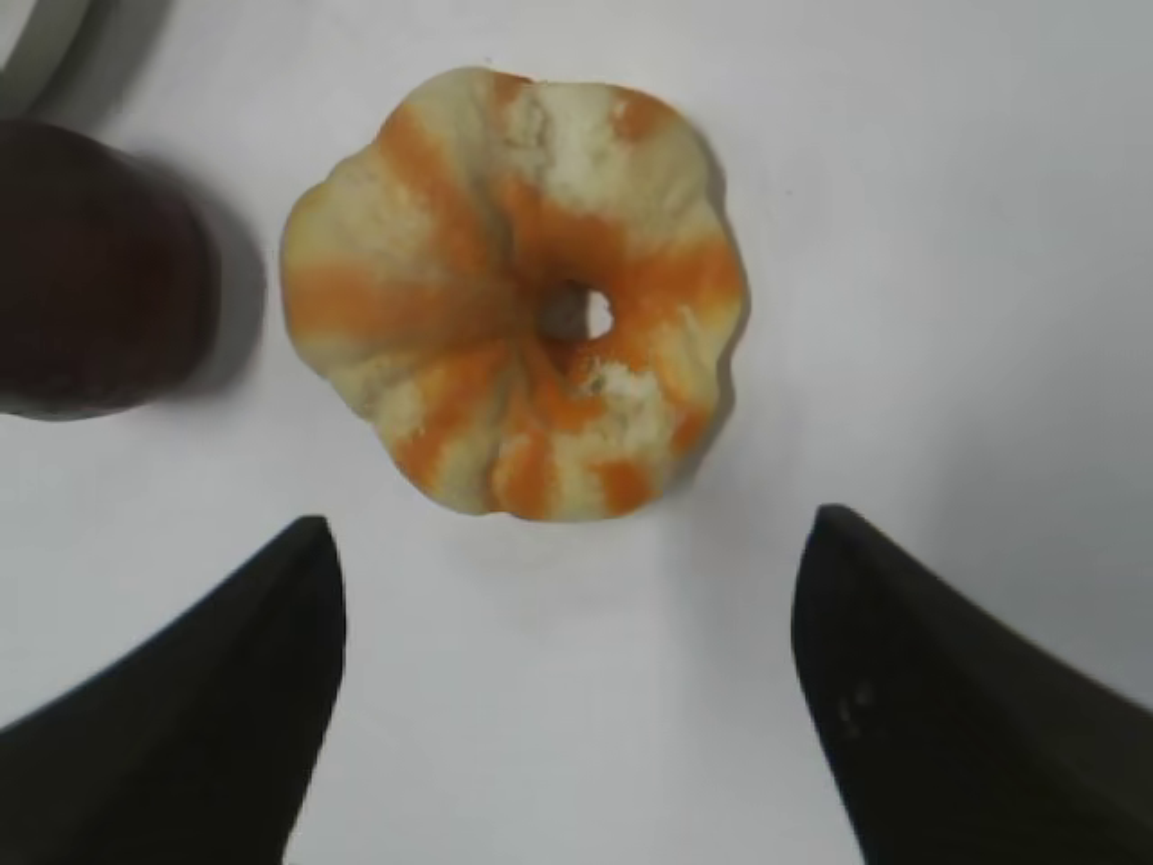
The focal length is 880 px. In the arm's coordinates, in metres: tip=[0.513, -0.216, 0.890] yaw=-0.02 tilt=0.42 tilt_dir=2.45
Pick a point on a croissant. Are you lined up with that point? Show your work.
Croissant: pixel (514, 298)
Where the gripper would land: (683, 455)
Gap right in the picture ≈ -0.035 m
Gap up in the picture ≈ 0.035 m
Picture right, in the arm's axes = (cos(yaw), sin(yaw)) = (cos(-0.02), sin(-0.02)) = (1.000, -0.020)
Picture up, in the arm's axes = (-sin(yaw), cos(yaw)) = (0.020, 1.000)
Move = gap right × picture right + gap up × picture up = -0.035 × (1.000, -0.020) + 0.035 × (0.020, 1.000) = (-0.034, 0.036) m
Target = tip + move = (0.513, -0.216) + (-0.034, 0.036) = (0.479, -0.180) m
Length of the move = √((-0.034)² + 0.036²) = 0.050 m
Lined up (within 0.02 m)? 0.050 ≥ 0.02, so no
